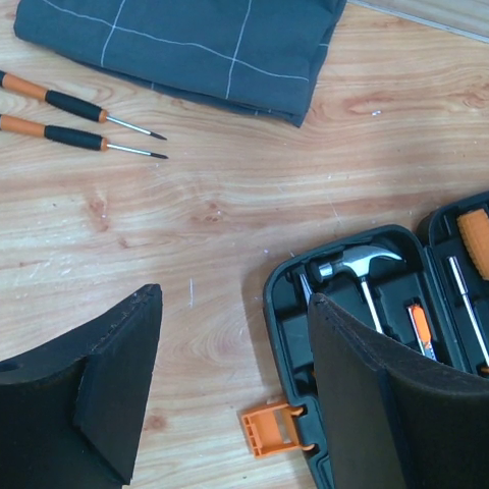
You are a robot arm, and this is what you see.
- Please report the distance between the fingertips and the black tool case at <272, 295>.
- roughly 16.1cm
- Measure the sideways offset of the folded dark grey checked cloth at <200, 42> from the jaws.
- left by 3.2cm
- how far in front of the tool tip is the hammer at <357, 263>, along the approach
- roughly 11.9cm
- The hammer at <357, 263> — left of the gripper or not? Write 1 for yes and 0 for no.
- 0
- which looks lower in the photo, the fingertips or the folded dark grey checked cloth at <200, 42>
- the fingertips
